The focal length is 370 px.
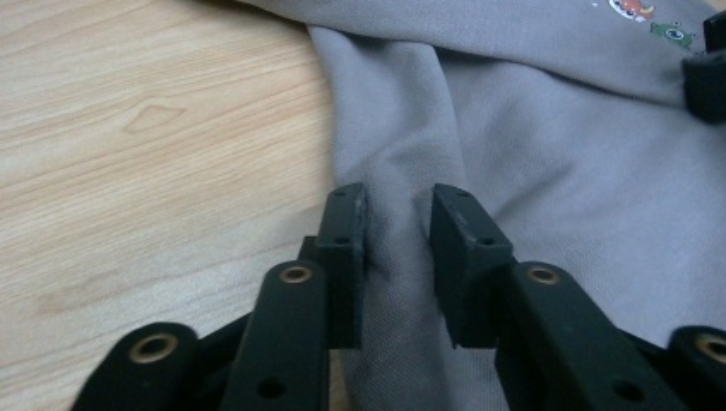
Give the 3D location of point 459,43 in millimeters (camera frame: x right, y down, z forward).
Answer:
(42, -70, 160)

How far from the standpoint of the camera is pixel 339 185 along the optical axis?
0.374ft

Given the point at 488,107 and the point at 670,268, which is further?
the point at 488,107

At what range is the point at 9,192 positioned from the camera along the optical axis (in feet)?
0.393

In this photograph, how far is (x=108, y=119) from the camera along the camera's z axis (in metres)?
0.135

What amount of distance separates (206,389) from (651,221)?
0.131 meters

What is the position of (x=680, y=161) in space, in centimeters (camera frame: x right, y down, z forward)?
(11.6, -1.6, 13.5)

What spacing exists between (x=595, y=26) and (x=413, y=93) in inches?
3.89

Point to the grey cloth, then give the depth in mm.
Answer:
(555, 154), 128 mm

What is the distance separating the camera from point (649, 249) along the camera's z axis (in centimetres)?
10.9

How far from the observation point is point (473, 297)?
78mm

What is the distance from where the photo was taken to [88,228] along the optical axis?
0.115 metres

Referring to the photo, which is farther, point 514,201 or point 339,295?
point 514,201

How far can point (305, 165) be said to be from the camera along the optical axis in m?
0.129

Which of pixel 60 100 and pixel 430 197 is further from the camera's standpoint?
pixel 60 100

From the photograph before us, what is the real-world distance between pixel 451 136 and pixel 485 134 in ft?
0.068

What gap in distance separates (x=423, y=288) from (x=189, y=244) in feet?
0.236

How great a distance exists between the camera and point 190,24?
0.528 feet
